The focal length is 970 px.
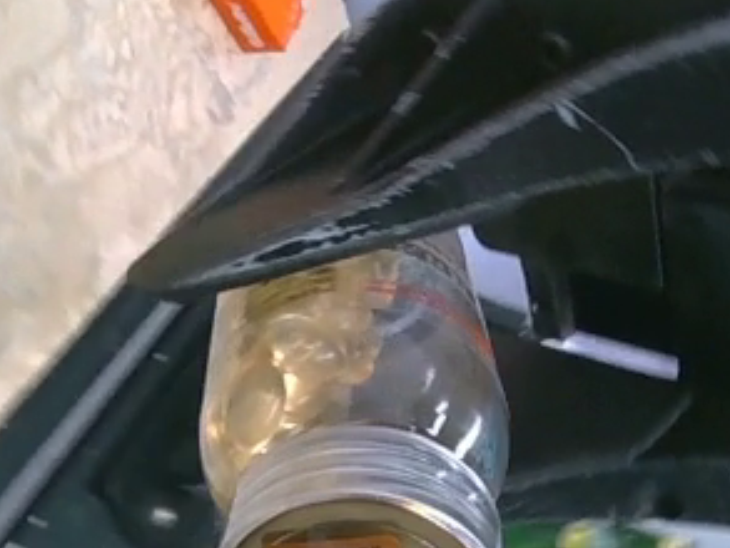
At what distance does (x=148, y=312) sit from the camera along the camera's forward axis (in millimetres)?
449

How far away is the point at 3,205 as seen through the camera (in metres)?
0.368

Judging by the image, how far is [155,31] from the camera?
0.447 metres

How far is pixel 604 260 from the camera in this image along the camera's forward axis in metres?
0.196

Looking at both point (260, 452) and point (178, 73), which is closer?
point (260, 452)

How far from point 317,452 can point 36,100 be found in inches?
11.57

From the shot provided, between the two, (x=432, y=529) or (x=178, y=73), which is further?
(x=178, y=73)

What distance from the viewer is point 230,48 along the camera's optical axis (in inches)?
19.68

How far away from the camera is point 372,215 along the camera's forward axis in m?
0.154

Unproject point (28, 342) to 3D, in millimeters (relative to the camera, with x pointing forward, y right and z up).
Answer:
(378, -129, -27)

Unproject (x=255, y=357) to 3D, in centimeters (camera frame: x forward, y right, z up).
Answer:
(14.9, -1.7, -1.3)

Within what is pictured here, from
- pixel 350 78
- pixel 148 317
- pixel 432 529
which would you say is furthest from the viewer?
pixel 148 317

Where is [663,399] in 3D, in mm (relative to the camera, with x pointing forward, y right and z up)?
(187, 59, -25)

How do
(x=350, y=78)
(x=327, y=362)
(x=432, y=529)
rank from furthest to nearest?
(x=350, y=78), (x=327, y=362), (x=432, y=529)

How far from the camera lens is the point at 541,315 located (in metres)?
0.228

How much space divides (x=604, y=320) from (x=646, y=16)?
79mm

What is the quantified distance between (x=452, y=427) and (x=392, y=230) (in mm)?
34

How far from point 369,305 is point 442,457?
0.101ft

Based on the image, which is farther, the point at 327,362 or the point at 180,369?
the point at 180,369

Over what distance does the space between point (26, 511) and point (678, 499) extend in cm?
28.2

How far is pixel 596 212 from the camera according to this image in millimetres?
192

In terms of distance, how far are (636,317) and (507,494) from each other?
0.054 meters

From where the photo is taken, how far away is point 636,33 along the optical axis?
16.1 cm
